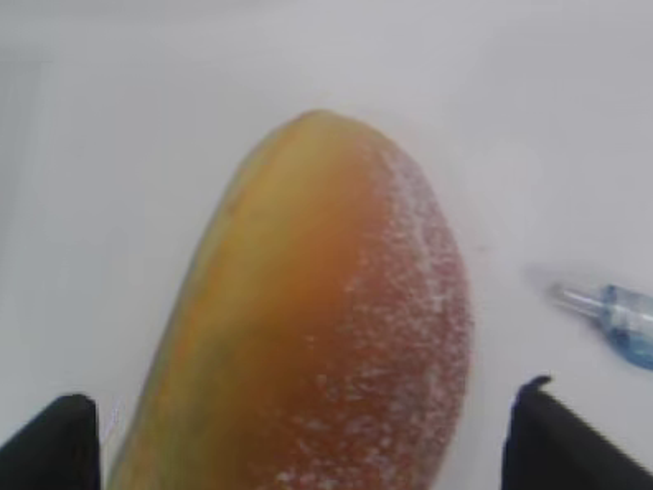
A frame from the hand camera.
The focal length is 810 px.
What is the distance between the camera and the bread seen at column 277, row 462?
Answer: 6 inches
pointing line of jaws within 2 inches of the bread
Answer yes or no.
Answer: yes
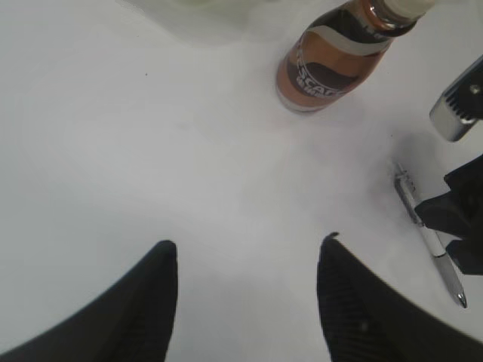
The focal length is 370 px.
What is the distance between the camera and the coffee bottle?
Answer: 9 inches
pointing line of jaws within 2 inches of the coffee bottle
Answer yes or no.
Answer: no
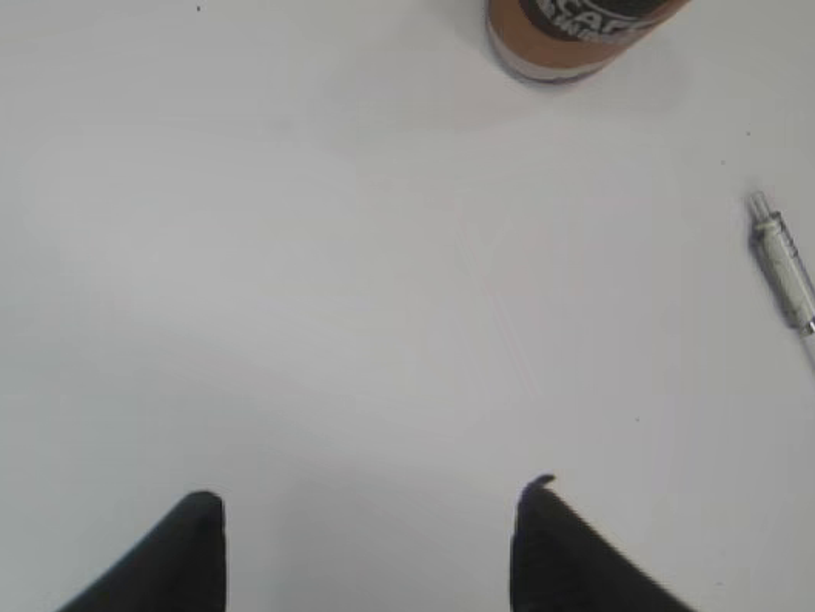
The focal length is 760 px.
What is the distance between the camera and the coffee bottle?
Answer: 11 inches
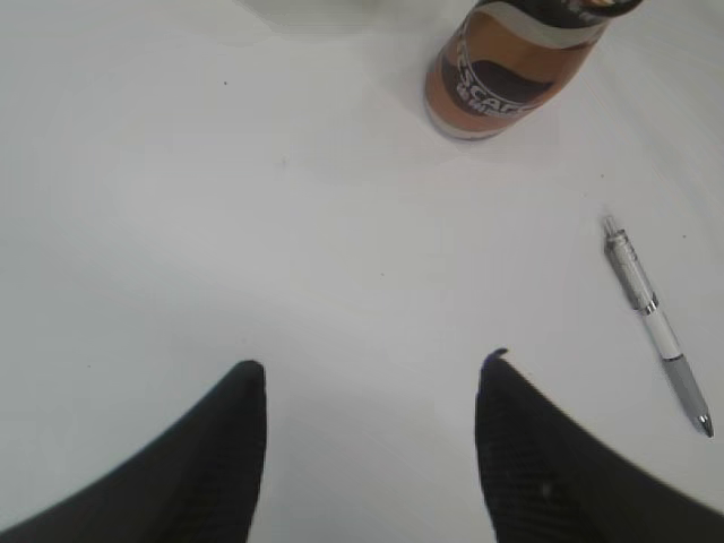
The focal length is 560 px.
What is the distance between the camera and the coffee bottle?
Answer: 9 inches
